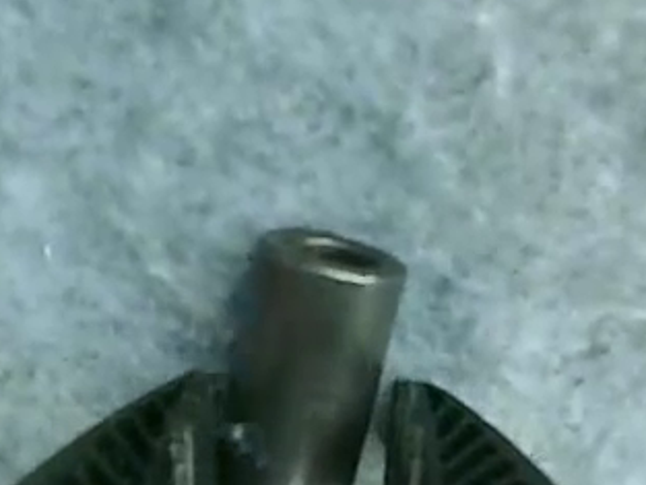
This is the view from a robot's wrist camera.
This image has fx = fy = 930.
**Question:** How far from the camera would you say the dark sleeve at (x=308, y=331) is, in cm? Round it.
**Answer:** 10 cm

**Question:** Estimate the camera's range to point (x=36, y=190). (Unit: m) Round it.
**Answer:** 0.11 m

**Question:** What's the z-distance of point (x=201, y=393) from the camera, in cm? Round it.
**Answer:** 11 cm

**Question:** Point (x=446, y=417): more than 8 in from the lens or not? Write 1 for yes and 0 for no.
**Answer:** 0

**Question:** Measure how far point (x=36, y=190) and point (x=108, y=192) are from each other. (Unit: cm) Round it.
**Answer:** 1 cm

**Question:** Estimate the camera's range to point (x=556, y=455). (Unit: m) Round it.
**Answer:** 0.12 m

